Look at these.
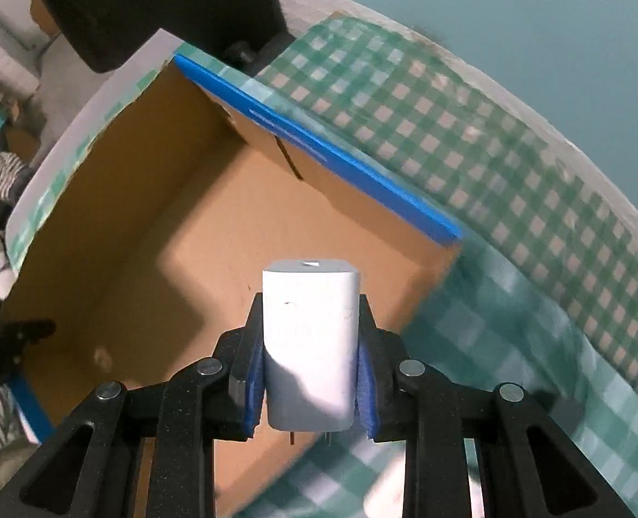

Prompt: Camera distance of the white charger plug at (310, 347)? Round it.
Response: 4 inches

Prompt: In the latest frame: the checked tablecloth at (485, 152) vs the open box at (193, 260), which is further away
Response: The checked tablecloth

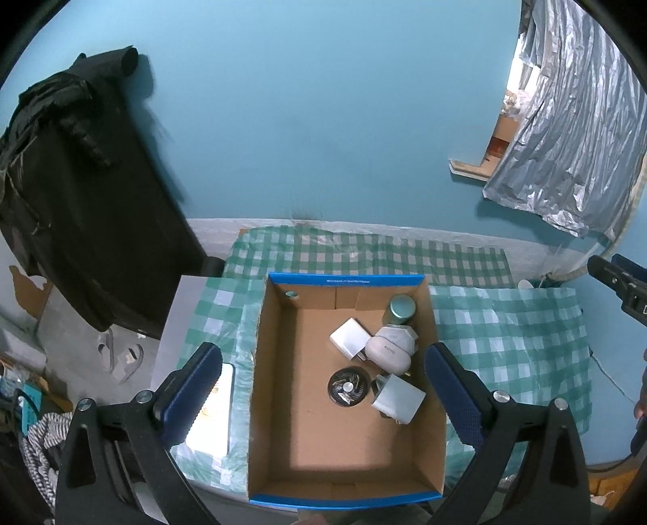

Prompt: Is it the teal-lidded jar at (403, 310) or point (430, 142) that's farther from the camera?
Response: Point (430, 142)

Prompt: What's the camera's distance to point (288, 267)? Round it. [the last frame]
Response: 35 inches

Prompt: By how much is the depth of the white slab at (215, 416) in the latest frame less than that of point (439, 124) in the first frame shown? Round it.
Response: 12 inches

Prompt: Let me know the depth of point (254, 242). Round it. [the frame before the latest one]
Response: 11 inches

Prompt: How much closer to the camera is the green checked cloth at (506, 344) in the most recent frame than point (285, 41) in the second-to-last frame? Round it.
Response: 21 inches

